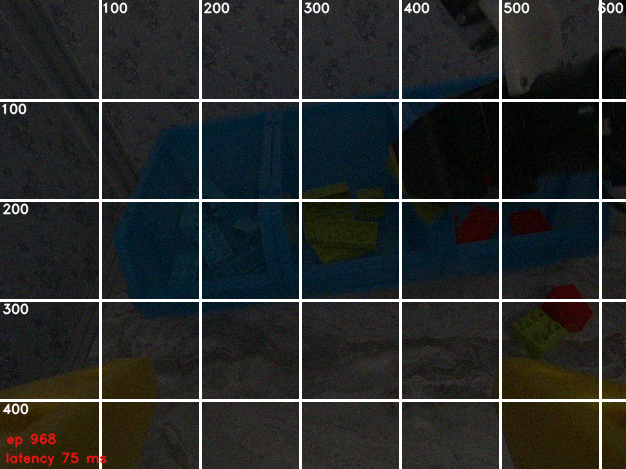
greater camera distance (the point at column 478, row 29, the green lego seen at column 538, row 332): The green lego seen at column 538, row 332.
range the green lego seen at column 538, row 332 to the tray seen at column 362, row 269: 0.16 meters.
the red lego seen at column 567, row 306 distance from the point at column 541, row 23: 0.24 meters.
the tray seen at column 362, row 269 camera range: 0.36 meters.
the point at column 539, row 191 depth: 0.43 meters.
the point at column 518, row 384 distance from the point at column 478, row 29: 0.20 meters.
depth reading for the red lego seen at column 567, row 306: 0.33 meters.
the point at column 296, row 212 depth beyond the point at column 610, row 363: 0.13 meters.
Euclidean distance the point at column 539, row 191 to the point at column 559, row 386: 0.42 meters.
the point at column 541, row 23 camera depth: 0.20 meters.
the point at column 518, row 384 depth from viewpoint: 0.08 meters.
